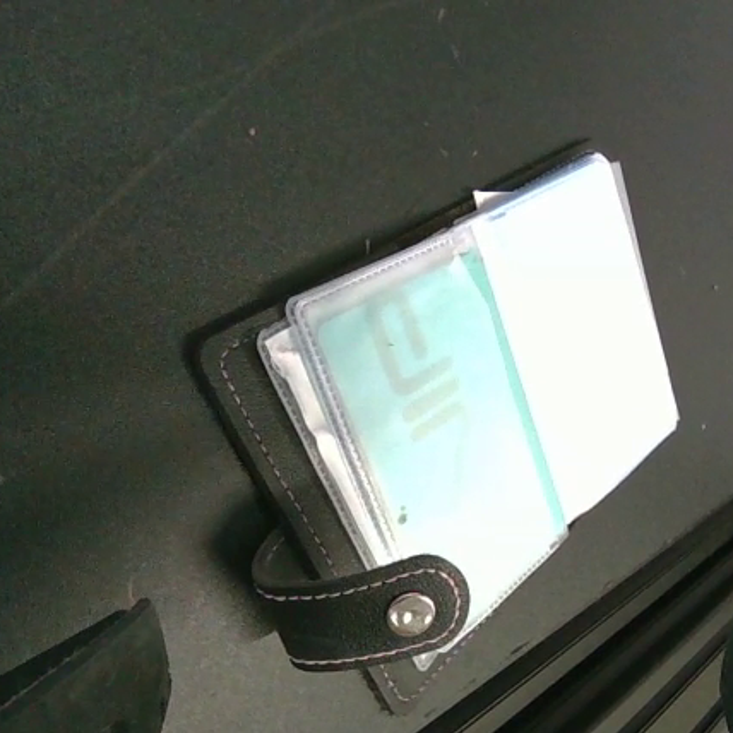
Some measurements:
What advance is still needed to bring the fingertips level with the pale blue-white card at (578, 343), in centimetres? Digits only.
11.8

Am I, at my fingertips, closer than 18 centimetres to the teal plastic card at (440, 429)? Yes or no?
yes

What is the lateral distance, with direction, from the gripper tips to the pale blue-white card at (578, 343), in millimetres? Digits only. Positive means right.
38

